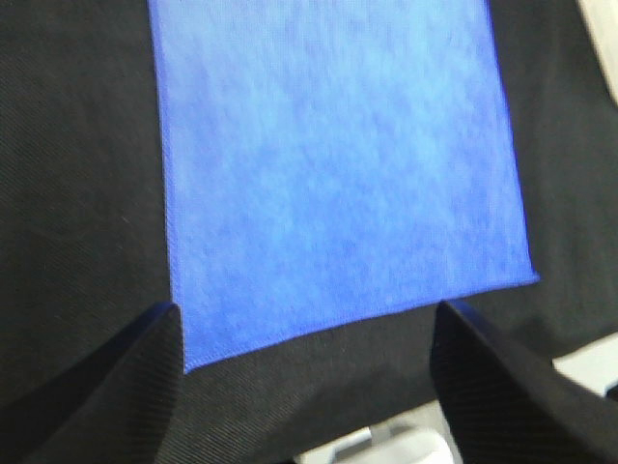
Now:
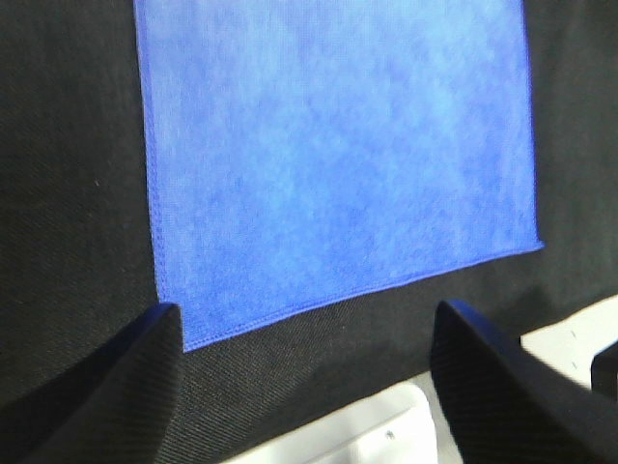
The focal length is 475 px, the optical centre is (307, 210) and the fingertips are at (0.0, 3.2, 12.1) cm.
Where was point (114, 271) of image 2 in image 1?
[137, 293]
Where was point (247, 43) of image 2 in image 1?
[250, 104]
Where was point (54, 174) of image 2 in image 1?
[91, 212]
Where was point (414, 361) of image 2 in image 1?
[417, 388]
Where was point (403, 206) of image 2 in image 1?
[395, 239]
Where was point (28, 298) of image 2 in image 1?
[65, 314]
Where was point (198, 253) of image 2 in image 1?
[209, 278]
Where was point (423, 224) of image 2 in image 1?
[415, 256]
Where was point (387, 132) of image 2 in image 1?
[376, 175]
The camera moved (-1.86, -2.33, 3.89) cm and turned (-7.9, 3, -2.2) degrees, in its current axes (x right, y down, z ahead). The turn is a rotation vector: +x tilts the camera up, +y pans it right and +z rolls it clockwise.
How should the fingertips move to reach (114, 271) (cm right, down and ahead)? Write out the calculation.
Same point in image 1: (137, 293)
Lens distortion: small
With the camera's turn undone = (137, 293) rotated by (7.9, -3, 2.2) degrees = (109, 221)
Parallax in y = 221 - 271 = -50 px
Pixels from centre = 221 - 210 = 11 px
Depth = (focal length * move down - pixels from centre * move ahead) / parallax = (475 * (-2.33) - 11 * 3.89) / (-50) = (-1106.75 - 42.79) / (-50) = -1149.54 / (-50) = 23.0 cm
Right of the camera: about -9.2 cm
Down from the camera: about 2.9 cm
From the fingertips = (right, down, depth) - fingertips = (-9.2, 2.9, 23.0) - (0.0, 3.2, 12.1) = (-9.2, -0.3, 10.9) cm
Between the fingers? no
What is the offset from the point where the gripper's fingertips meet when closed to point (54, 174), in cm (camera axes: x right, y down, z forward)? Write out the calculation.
Same point in image 1: (91, 212)
Lens distortion: small
With the camera's turn undone = (91, 212) rotated by (7.9, -3, 2.2) degrees = (59, 136)
Parallax in y = 136 - 174 = -38 px
Pixels from centre = 136 - 210 = -74 px
Depth = (focal length * move down - pixels from centre * move ahead) / parallax = (475 * (-2.33) - (-74) * 3.89) / (-38) = (-1106.75 - (-287.86)) / (-38) = -818.89 / (-38) = 21.5 cm
Right of the camera: about -11.2 cm
Down from the camera: about -1.6 cm
From the fingertips = (right, down, depth) - fingertips = (-11.2, -1.6, 21.5) - (0.0, 3.2, 12.1) = (-11.2, -4.8, 9.4) cm
Between the fingers? no
